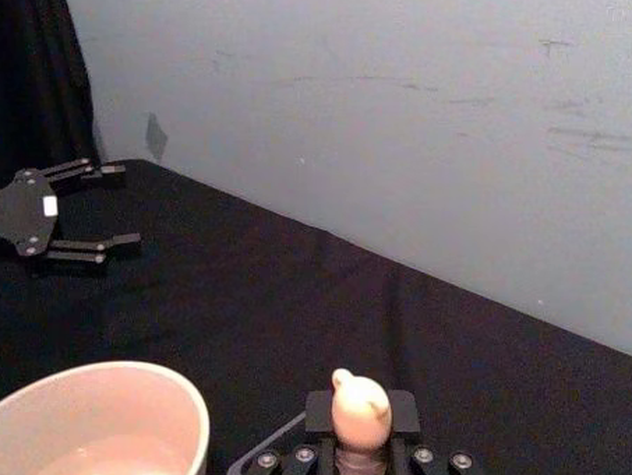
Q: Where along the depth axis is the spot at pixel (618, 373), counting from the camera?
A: about 38.2 cm
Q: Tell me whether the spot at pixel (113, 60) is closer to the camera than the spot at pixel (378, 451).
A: no
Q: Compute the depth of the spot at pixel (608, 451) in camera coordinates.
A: about 33.3 cm
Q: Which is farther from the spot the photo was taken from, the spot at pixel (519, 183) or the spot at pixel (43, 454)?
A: the spot at pixel (519, 183)
